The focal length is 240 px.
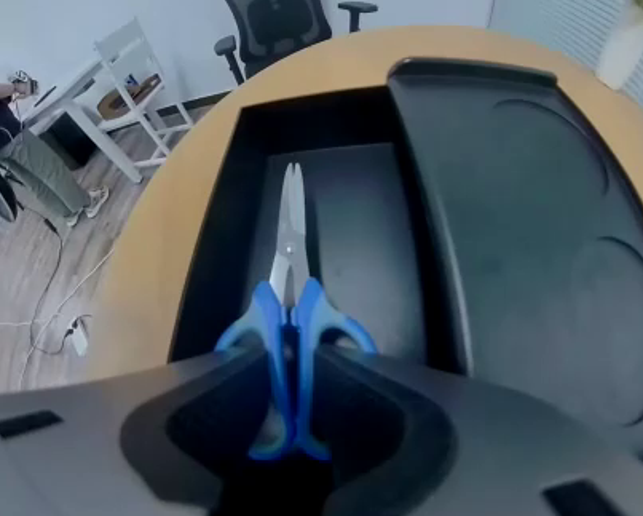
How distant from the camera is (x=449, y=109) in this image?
121 mm

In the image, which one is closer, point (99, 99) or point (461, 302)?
point (461, 302)

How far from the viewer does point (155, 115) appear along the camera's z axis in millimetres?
1375

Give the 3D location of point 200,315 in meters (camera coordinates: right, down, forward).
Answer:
(-0.063, 0.032, 0.117)

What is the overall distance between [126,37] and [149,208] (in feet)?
4.487

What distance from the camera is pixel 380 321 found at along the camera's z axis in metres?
0.142

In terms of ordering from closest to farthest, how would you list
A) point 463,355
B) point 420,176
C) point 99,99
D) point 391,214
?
point 463,355 → point 420,176 → point 391,214 → point 99,99

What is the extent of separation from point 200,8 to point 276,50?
676mm

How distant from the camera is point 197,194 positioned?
20.1 centimetres

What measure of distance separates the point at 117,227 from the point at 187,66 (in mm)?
1276

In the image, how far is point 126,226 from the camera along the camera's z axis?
19.4 centimetres

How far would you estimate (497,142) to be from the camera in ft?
0.359

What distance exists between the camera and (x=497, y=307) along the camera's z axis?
0.081m

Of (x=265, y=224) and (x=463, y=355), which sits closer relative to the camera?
(x=463, y=355)

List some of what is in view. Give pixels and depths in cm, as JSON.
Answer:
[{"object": "container", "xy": [198, 269], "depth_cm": 11.5}, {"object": "scissors", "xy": [283, 301], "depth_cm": 11.5}]

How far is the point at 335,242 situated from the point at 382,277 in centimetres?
3.8

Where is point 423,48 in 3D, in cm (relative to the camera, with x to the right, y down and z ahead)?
(17.2, -31.7, 28.5)

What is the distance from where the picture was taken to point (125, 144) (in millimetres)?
1536
